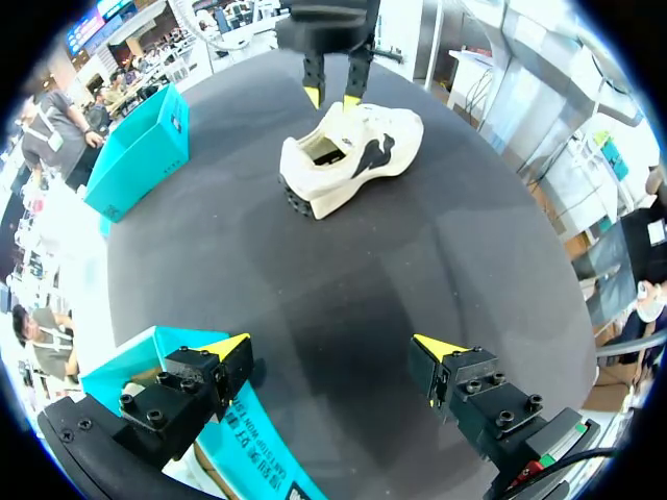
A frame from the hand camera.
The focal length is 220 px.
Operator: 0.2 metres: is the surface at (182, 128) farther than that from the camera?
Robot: yes
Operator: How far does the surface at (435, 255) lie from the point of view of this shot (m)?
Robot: around 0.298 metres
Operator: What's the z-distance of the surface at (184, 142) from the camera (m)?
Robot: around 0.419 metres
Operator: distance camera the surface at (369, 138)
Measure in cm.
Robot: around 27.2 centimetres
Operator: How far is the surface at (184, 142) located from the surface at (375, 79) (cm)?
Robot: around 54.7 centimetres
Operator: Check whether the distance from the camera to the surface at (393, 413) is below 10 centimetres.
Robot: no
